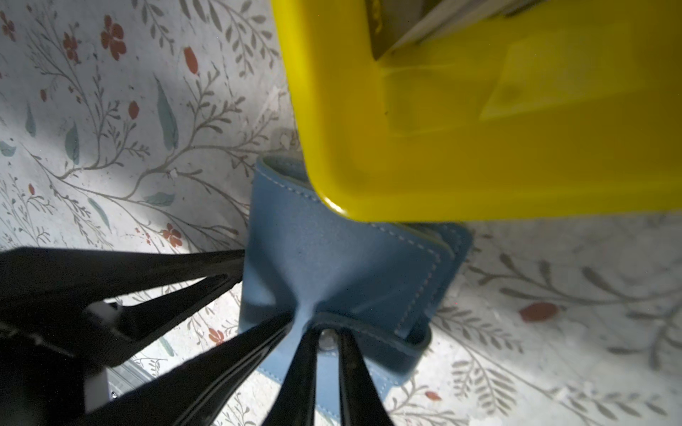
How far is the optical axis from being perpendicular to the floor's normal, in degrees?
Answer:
61
